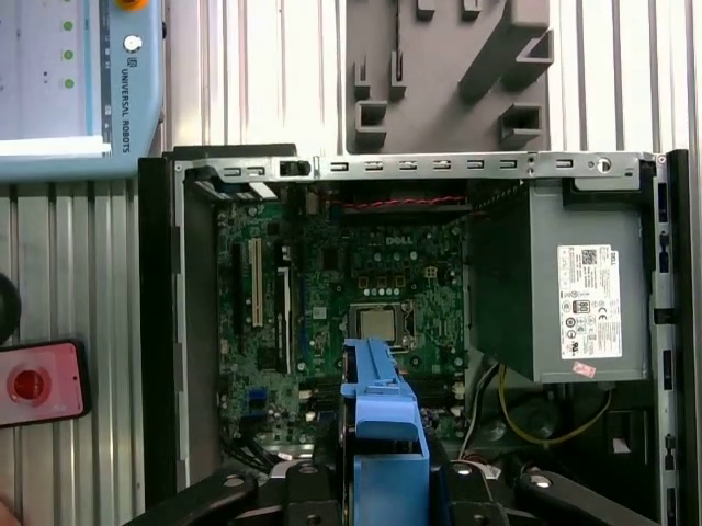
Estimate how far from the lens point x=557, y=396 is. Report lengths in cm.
~44.4cm.

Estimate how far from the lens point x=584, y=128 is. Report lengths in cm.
~45.6cm.

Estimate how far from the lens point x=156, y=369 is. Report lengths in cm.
~27.5cm.

